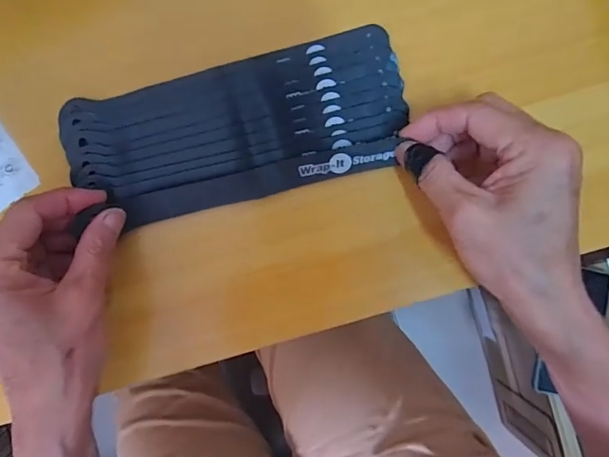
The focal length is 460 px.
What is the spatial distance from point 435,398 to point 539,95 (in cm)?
26.1

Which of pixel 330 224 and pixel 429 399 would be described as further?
pixel 429 399

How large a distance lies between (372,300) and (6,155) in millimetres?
239

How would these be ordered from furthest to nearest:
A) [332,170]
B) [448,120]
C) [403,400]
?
[403,400]
[332,170]
[448,120]

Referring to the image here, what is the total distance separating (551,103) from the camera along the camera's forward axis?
286 mm

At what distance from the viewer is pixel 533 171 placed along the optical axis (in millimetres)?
218

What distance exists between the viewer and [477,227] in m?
0.23

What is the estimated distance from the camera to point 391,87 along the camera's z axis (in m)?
0.27

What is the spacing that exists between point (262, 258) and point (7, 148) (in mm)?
170

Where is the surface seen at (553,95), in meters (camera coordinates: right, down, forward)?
(0.148, -0.080, 0.288)

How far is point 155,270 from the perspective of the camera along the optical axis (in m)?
0.27

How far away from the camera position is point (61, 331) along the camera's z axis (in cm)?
20.8

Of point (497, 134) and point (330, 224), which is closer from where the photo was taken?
point (497, 134)

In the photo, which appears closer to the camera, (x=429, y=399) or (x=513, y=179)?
(x=513, y=179)

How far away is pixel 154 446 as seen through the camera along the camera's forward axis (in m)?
0.43

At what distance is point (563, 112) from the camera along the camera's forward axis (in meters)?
0.29

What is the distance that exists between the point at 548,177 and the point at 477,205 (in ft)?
0.10

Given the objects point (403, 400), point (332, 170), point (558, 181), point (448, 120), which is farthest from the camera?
point (403, 400)

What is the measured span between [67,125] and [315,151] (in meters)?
0.15

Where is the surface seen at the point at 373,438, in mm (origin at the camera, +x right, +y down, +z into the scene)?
(56, 175, 395)

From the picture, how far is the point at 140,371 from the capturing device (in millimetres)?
266

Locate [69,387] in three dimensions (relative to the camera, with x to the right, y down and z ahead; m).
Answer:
(-0.110, 0.074, 0.208)

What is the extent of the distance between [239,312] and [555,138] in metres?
0.19
